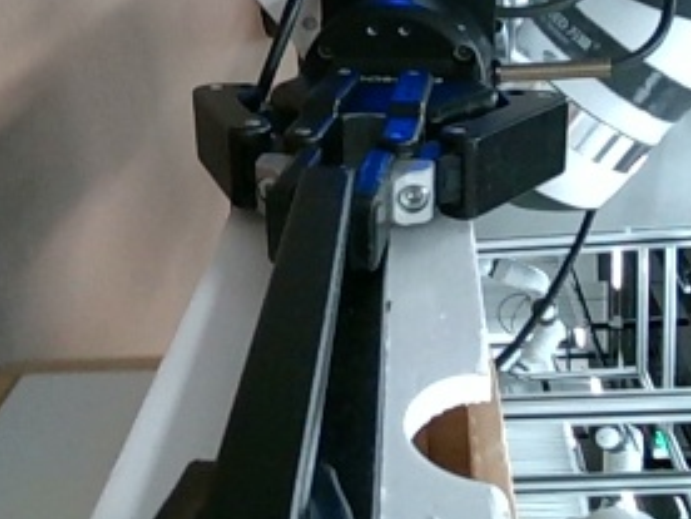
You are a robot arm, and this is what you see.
- more distant of the spot at (266, 435) / the spot at (163, 394): spot at (163, 394)
- farther item, the spot at (414, 505) vs the spot at (43, 164): spot at (43, 164)
- the spot at (491, 131) camera depth (cm): 29.8
- camera depth of the spot at (389, 219) (cm): 27.6
- the spot at (304, 16) z distance from camera (cm): 34.7
- the spot at (414, 505) / the spot at (389, 219) distance (cm): 10.5
